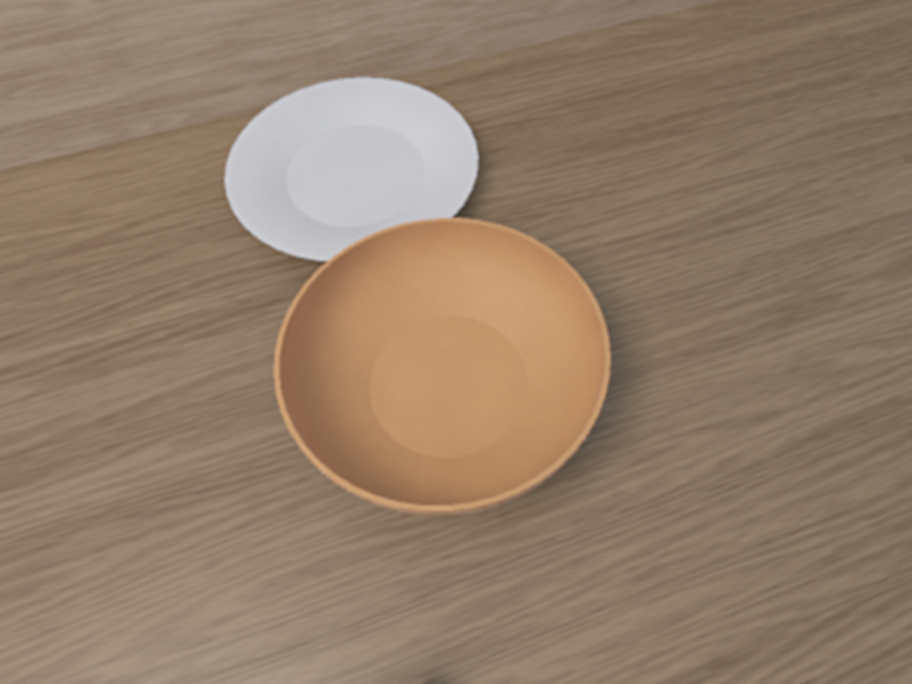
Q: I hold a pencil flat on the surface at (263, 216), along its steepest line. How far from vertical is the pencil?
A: 77°
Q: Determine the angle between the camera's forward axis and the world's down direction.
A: 31°
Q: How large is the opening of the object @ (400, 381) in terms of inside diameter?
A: 16.8 centimeters
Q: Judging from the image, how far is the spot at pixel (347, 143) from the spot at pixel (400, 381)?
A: 20.1 centimeters
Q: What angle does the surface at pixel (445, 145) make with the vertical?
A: 75°
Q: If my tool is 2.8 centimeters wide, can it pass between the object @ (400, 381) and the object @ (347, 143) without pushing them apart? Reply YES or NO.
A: NO
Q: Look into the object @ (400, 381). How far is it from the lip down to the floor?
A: 4.2 centimeters
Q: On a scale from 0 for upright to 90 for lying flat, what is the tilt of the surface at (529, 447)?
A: 61°
